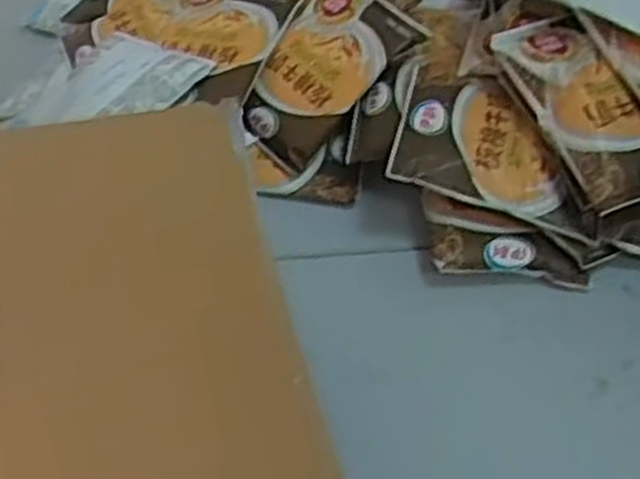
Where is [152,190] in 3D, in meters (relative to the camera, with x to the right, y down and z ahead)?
(-0.090, -0.026, 0.472)

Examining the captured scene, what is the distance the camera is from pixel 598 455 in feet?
1.763

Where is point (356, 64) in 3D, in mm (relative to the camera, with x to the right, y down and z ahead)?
(23, -120, 636)

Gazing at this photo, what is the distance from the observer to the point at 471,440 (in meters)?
0.586

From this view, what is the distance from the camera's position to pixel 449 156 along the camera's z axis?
1.893ft

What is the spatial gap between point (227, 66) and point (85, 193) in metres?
0.210

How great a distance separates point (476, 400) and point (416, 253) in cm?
10.1

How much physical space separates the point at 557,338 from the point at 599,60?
17.1cm

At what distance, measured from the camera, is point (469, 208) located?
23.19 inches

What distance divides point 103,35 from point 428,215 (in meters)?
0.306

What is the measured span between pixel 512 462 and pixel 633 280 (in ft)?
0.438

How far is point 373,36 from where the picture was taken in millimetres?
640

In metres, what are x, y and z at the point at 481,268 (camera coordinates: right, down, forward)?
(0.098, 0.019, 0.573)

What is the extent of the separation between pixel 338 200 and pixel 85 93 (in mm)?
192

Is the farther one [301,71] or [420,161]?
[301,71]

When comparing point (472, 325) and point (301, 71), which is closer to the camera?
point (472, 325)

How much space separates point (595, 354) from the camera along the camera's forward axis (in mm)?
540

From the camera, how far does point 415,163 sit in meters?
0.565

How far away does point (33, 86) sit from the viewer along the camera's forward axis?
2.255 feet

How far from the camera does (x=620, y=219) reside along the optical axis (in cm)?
58.1
